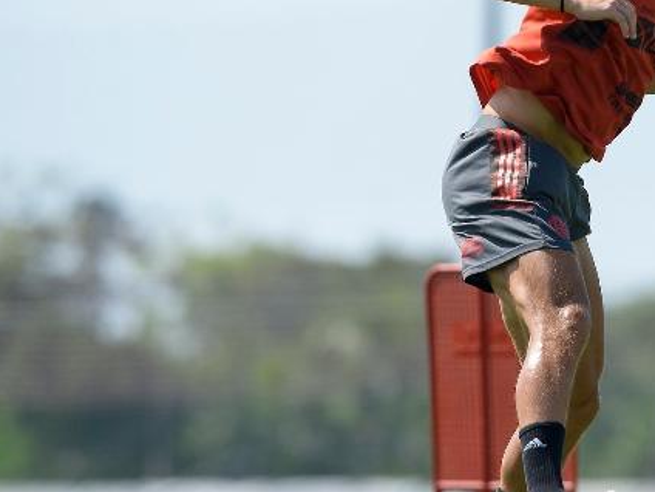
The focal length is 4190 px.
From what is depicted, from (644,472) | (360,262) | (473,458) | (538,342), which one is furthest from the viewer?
(360,262)

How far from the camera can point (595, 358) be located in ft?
40.9

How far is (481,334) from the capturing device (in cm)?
1526

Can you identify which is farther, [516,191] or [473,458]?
[473,458]

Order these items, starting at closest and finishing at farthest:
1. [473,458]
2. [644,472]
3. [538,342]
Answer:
[538,342] → [473,458] → [644,472]

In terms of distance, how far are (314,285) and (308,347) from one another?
13.3ft

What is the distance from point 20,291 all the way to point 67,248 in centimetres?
107

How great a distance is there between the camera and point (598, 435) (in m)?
47.4

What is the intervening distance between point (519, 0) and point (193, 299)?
36.0 m

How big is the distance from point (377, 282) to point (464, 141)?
4240 cm

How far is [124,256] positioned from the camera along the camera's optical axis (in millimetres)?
57196

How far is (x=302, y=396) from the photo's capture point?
49097mm

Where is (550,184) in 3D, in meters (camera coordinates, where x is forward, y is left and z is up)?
(11.91, -0.64, 0.17)

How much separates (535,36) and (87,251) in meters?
43.4

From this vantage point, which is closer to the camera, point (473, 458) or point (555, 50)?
point (555, 50)

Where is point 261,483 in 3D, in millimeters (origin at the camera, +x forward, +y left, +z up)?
(48750, 762, -2756)

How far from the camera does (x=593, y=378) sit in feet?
41.1

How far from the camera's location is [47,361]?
46.8m

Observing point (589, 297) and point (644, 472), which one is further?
point (644, 472)

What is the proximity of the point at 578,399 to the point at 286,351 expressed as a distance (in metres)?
35.2

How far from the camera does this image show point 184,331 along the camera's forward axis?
155ft

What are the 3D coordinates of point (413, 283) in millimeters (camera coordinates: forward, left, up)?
(56942, -1166, -515)

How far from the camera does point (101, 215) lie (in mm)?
58891
